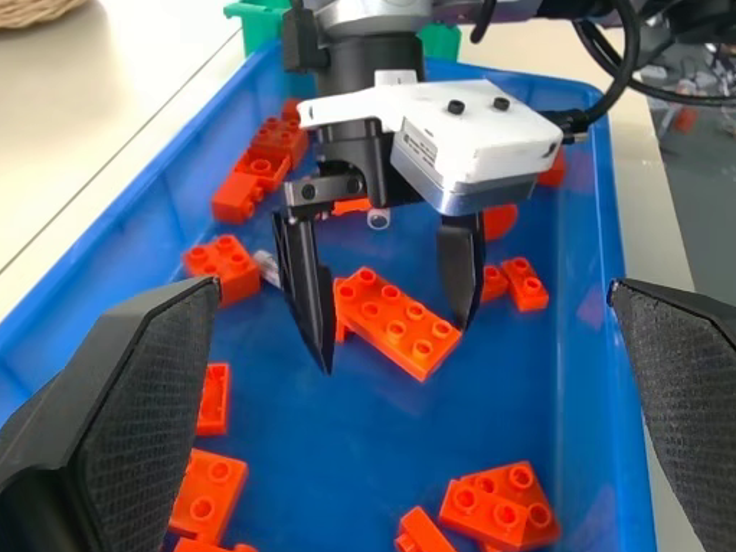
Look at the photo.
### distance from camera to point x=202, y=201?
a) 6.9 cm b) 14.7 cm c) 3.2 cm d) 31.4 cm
d

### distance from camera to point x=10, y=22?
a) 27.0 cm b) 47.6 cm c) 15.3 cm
b

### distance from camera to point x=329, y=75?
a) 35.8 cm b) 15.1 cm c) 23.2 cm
c

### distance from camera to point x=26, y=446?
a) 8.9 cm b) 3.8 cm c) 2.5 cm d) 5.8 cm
d

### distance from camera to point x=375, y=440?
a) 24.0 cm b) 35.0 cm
a

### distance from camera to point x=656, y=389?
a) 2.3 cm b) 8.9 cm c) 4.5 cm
b

